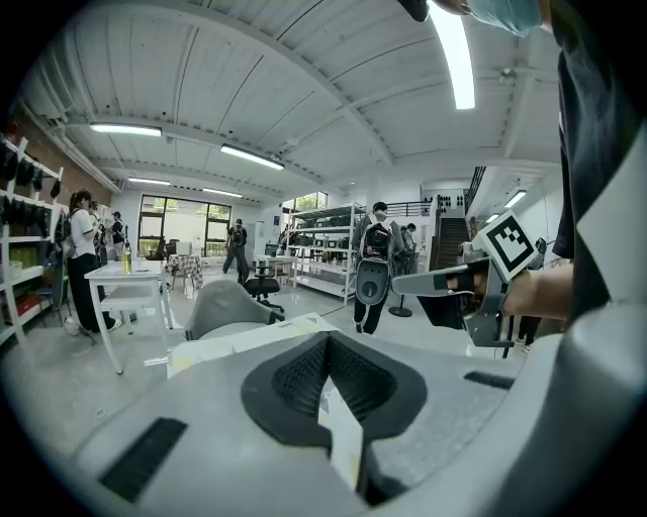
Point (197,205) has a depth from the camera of 166 inches.
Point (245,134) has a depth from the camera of 81 inches.
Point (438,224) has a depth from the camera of 212 inches.
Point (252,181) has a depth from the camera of 162 inches.
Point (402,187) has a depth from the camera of 311 inches.
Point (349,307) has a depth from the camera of 106 inches.
